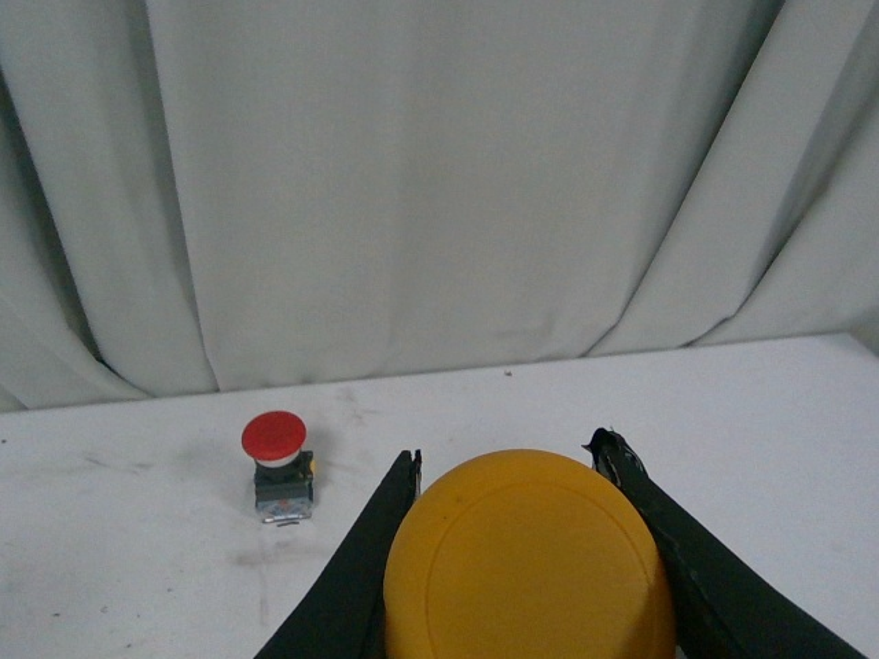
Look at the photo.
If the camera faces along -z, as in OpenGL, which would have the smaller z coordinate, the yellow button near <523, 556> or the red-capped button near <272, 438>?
the red-capped button
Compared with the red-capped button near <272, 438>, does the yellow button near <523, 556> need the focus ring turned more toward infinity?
no
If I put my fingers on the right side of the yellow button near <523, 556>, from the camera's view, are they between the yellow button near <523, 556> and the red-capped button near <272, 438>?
no
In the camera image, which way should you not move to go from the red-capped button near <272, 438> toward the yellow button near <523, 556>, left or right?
left
